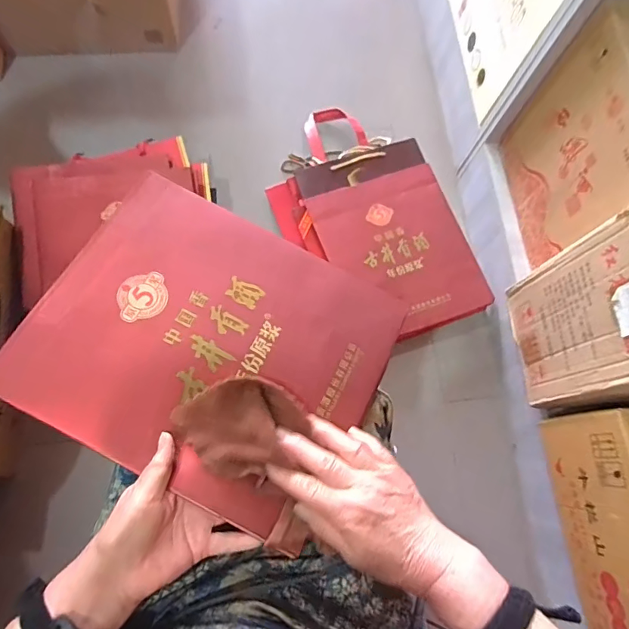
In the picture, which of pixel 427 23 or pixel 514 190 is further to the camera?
pixel 427 23

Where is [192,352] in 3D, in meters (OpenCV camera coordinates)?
(-0.114, 0.037, 0.411)

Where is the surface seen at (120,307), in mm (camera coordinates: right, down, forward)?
(-183, -5, 414)

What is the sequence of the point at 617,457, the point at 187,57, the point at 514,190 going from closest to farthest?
1. the point at 617,457
2. the point at 514,190
3. the point at 187,57

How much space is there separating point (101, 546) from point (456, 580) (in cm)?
27.3

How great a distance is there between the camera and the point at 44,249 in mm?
736

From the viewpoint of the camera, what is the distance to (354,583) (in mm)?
383

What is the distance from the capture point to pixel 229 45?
107.9cm

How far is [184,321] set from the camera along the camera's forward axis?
42.1cm

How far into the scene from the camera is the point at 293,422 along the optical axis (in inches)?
15.68

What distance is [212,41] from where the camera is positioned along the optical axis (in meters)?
1.068

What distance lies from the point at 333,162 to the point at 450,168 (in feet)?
0.908

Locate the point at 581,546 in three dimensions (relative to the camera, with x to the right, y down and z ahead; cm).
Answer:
(38.5, 34.0, 65.9)

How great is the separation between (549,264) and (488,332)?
0.798ft

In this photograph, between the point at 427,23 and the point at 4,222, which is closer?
the point at 4,222

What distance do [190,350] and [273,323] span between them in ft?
0.275

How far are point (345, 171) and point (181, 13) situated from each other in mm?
549

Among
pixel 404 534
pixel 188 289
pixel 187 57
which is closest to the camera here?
pixel 404 534

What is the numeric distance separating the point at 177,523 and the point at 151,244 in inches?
10.40

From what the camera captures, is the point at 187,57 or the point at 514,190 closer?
the point at 514,190

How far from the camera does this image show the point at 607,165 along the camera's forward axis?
2.234 feet

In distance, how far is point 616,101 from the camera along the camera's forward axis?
2.174 feet

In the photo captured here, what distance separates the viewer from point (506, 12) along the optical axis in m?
0.833
